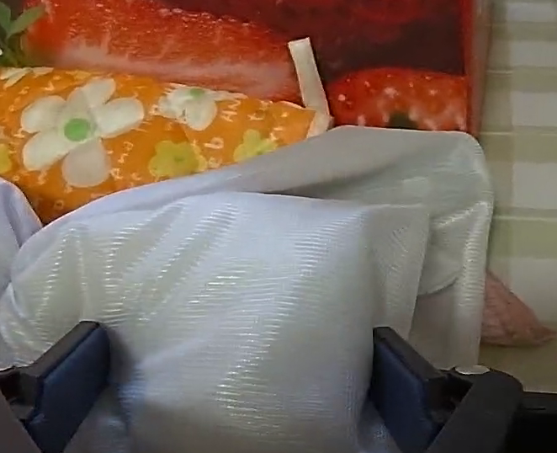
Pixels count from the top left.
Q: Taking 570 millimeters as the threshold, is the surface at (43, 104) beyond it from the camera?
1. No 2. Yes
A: 1
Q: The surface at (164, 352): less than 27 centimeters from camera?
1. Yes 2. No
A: 1
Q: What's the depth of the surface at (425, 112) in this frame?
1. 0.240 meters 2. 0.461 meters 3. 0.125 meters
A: 1
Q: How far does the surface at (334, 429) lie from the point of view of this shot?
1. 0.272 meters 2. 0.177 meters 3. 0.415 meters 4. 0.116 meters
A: 4
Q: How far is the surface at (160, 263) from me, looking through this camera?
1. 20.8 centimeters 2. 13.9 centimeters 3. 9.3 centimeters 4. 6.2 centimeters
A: 2
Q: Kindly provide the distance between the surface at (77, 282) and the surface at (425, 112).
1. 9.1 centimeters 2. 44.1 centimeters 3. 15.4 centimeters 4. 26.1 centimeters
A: 3
